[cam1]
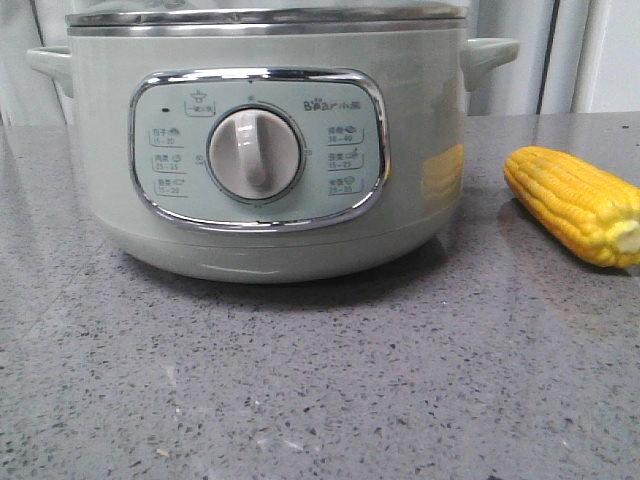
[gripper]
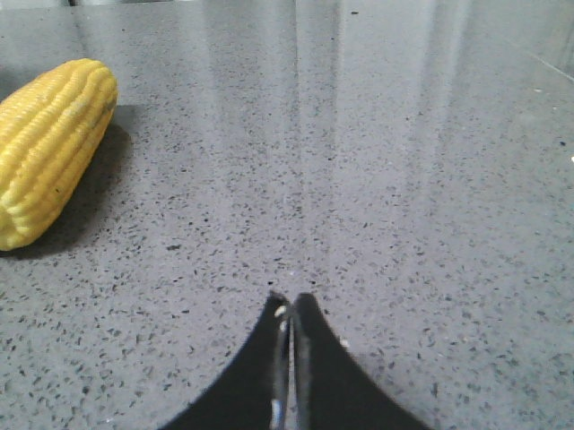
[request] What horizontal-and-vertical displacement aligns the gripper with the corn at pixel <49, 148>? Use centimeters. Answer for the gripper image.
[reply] Left by 10.8 cm, up by 2.5 cm.
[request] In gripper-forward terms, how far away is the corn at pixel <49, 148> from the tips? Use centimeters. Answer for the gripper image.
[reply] 10.0 cm.
